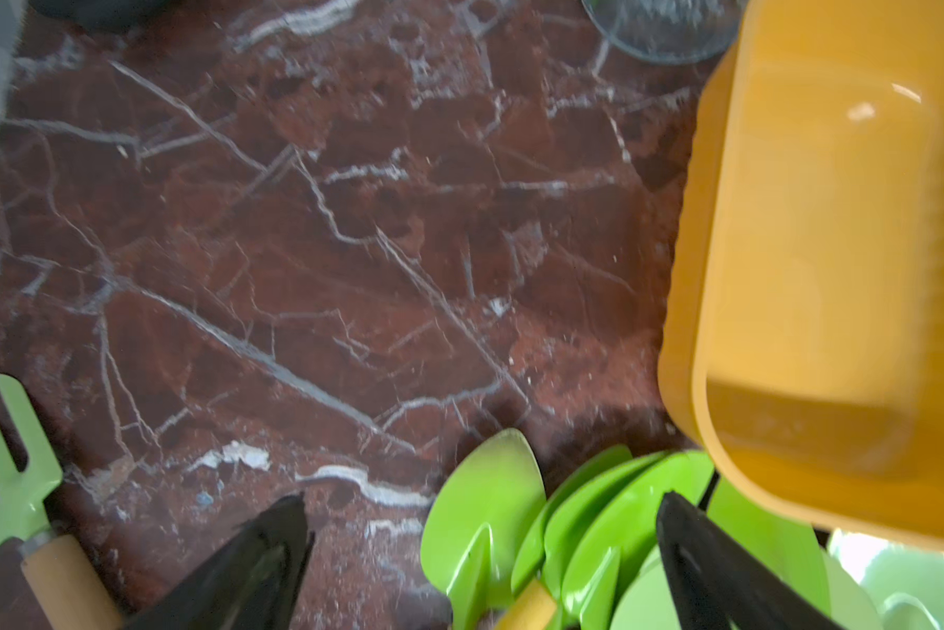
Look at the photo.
**Question:** Under 0.41m from my fingertips to the yellow bin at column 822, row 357? True or false?
**Answer:** true

